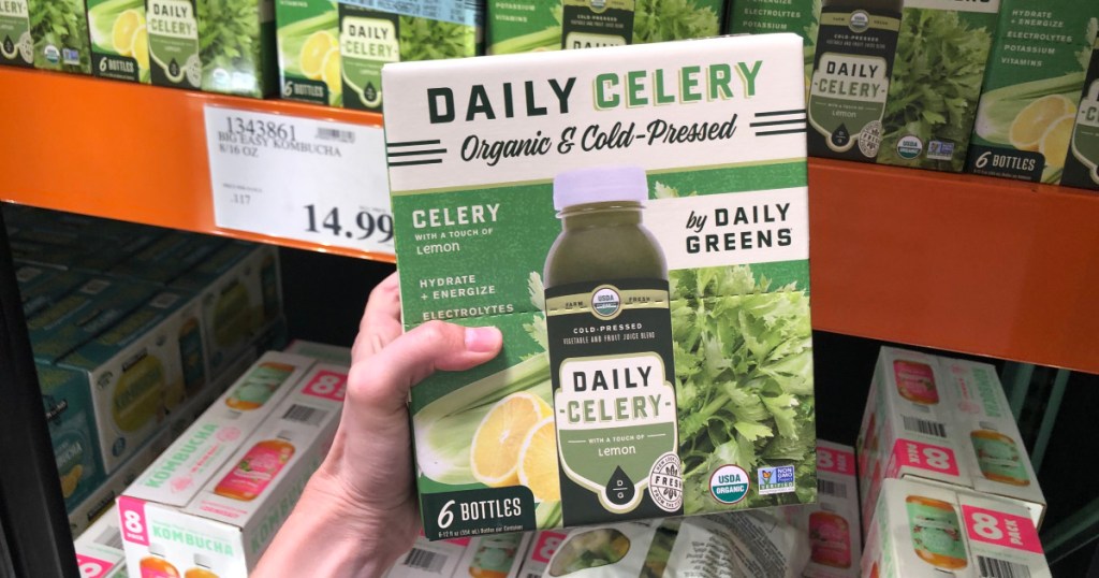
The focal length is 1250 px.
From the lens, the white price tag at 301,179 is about 28.6 inches away.
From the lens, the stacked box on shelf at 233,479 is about 33.3 inches away.
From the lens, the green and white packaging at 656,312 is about 23.6 inches away.
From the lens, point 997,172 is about 25.1 inches away.
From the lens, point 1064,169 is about 24.6 inches away.
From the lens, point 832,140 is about 25.7 inches away.
